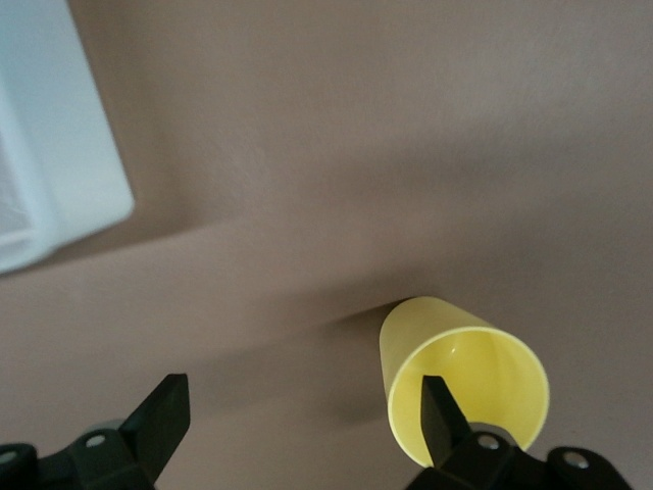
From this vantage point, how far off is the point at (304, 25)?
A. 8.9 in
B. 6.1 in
A
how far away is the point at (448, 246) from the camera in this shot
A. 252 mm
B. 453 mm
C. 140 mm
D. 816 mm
A
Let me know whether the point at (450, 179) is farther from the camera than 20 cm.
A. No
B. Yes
B
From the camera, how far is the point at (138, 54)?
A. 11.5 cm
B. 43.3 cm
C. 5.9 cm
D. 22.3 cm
D
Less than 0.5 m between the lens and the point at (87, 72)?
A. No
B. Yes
B
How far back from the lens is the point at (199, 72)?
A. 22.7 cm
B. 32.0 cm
A
